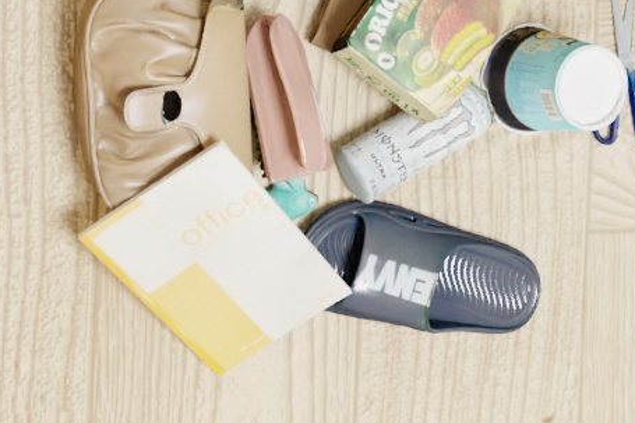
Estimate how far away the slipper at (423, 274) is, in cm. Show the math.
Opposite edges: (305, 235), (539, 280)
Physical span across the line of sight ≈ 22.2 cm
Apparent span = √((539 - 305)² + (280 - 235)²) = 238 px
Focal length ≈ 1280 px
Distance from the camera = focal length × physical span / apparent span = 1280 × 22.2 / 238 = 119.4 cm
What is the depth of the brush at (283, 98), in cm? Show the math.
Opposite edges: (270, 16), (299, 177)
Physical span across the line of sight ≈ 14.4 cm
Apparent span = √((299 - 270)² + (177 - 16)²) = 164 px
Distance from the camera = focal length × physical span / apparent span = 1280 × 14.4 / 164 = 112.4 cm
